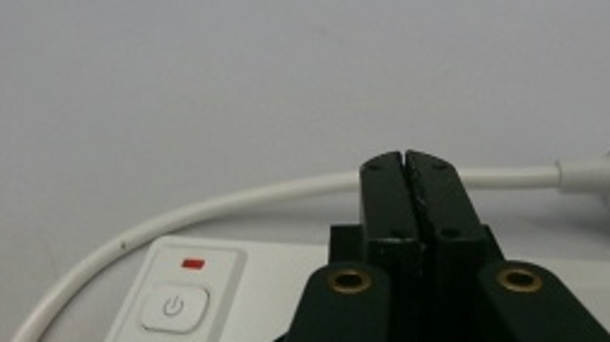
**From this photo, how wide is the power button? Write numbers in words.**
Twelve millimetres

**So how far away from us is the power button in this picture? Write numbers in words.**
One hundred forty-one millimetres

